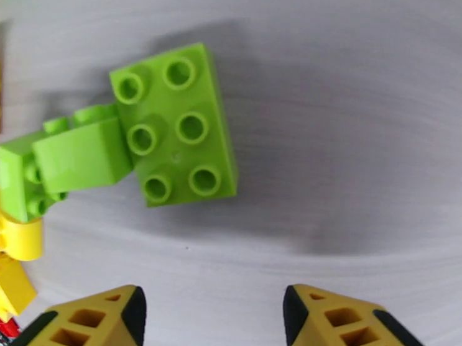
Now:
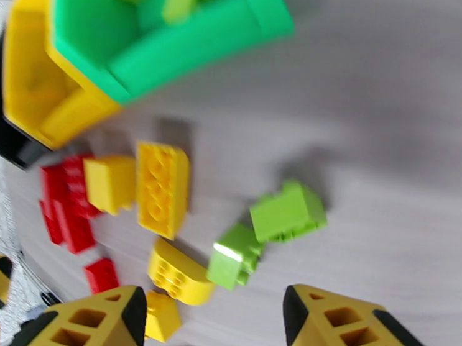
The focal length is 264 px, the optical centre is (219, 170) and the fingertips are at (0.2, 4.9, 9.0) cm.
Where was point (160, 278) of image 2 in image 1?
out of view
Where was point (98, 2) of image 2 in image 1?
out of view
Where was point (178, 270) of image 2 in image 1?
out of view
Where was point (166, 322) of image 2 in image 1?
[13, 289]
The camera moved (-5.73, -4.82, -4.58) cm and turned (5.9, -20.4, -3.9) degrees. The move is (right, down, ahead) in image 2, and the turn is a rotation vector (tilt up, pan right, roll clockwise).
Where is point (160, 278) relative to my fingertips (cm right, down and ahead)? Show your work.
In image 1: out of view, so can't triangulate
Estimated depth ~ 19.7 cm
Right of the camera ~ -4.8 cm
Down from the camera ~ 8.8 cm
From the fingertips = (right, down, depth) - fingertips = (-4.8, 8.8, 19.7) - (0.2, 4.9, 9.0) = (-5.0, 3.9, 10.7) cm
Between the fingers? no
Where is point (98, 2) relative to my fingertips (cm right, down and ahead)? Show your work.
In image 1: out of view, so can't triangulate
Estimated depth ~ 13.8 cm
Right of the camera ~ -8.5 cm
Down from the camera ~ -11.8 cm
From the fingertips = (right, down, depth) - fingertips = (-8.5, -11.8, 13.8) - (0.2, 4.9, 9.0) = (-8.7, -16.7, 4.8) cm
Between the fingers? no
